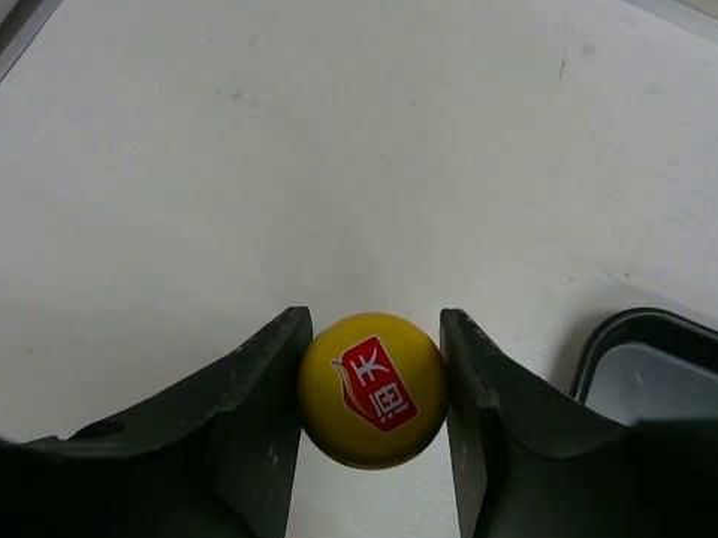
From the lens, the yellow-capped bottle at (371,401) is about 119 mm away.
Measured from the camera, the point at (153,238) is 328 mm away.
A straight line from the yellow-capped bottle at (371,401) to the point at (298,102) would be 263 mm long.
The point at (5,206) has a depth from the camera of 331 mm.
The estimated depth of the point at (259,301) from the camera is 320 mm.
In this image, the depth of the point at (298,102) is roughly 347 mm.
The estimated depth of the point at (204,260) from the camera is 325 mm.
